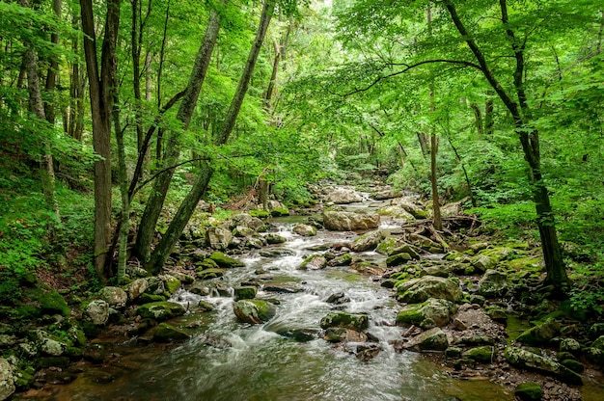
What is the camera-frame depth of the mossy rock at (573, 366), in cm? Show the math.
Opposite edges: (562, 360), (583, 371)
Actual span across the view ≈ 34.5 cm
Span in the image = √((583 − 562)² + (371 − 360)²) = 24 px
Focal length ≈ 320 px
Distance = focal length × actual span ÷ span in the image = 320 × 34.5 ÷ 24 = 460.0 cm
